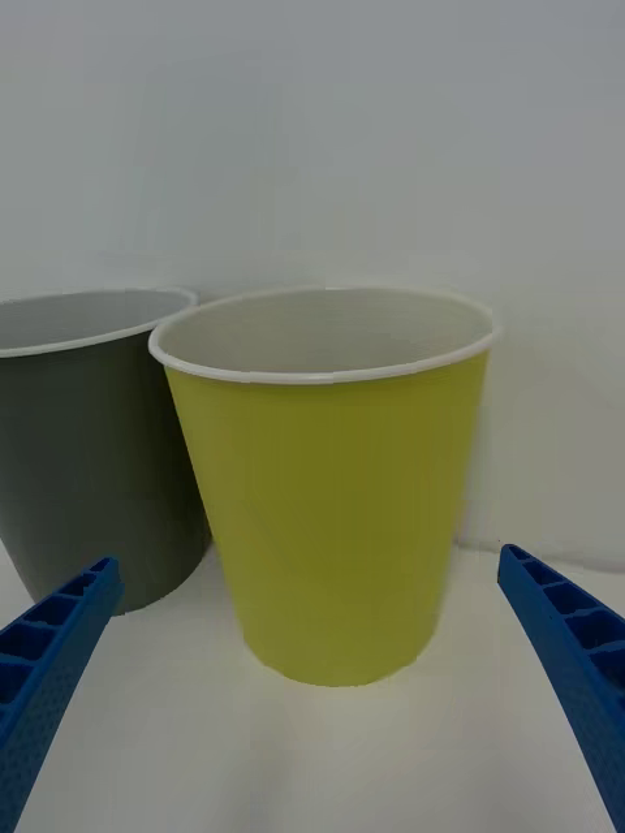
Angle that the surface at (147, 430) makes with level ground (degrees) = 83
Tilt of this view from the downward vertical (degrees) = 66
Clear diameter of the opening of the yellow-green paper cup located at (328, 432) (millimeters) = 188
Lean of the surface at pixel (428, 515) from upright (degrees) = 7
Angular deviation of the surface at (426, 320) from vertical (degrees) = 10
